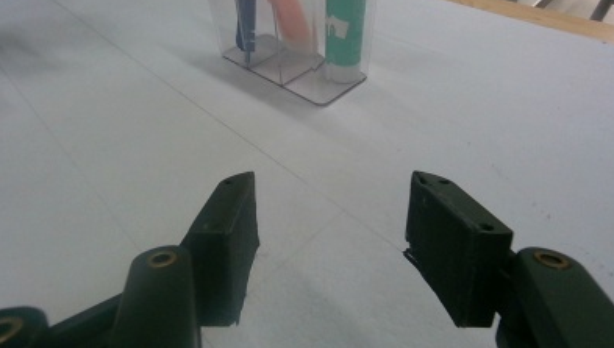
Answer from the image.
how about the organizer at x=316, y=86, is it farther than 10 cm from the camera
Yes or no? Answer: Yes.
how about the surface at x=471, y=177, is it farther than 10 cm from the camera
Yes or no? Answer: Yes.
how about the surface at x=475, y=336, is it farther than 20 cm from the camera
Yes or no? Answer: No.
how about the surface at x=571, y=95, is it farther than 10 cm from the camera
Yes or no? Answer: Yes.
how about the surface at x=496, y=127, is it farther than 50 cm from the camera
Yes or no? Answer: No.
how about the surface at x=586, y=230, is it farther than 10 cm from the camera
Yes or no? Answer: Yes.
